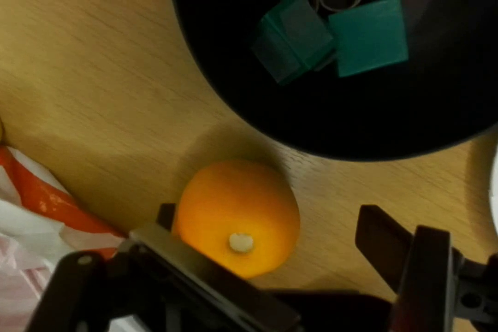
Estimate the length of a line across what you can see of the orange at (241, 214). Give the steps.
Real span ≈ 6.9 cm
Opposite edges: (189, 182), (294, 246)
Span in pixels = √((294 - 189)² + (246 - 182)²) = 123 px
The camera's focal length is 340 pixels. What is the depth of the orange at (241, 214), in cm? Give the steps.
Depth = focal length · real span / span in pixels = 340 · 6.9 / 123 = 19.1 cm
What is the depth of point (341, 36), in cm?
17.0
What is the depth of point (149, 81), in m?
0.219
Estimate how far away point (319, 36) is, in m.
0.163
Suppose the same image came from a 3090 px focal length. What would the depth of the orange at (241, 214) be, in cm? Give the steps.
Depth = focal length · real span / span in pixels = 3090 · 6.9 / 123 = 173.3 cm
